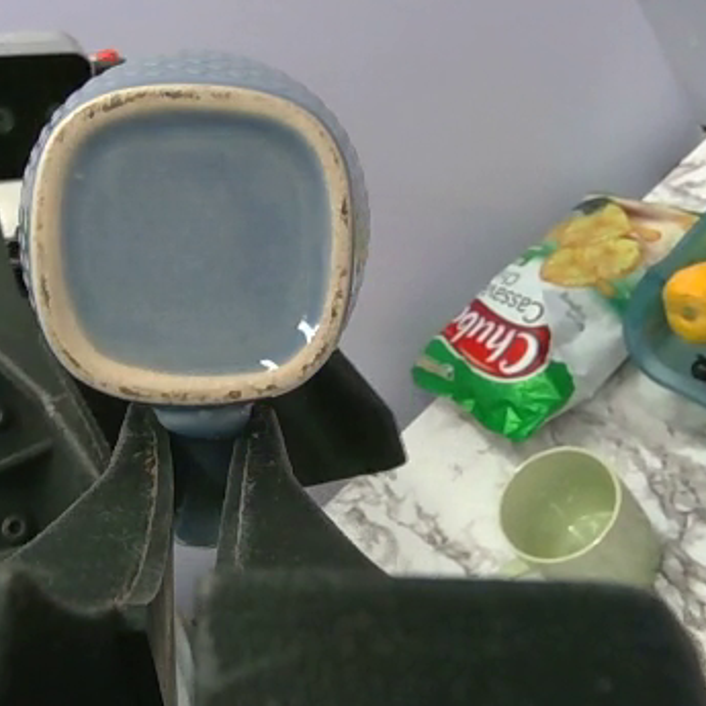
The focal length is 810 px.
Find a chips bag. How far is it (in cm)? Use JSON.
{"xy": [535, 344], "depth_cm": 64.7}
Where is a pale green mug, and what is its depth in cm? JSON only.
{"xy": [576, 524], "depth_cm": 61.0}
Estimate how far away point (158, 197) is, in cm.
10.3
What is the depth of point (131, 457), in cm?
11.2
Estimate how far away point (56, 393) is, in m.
0.178
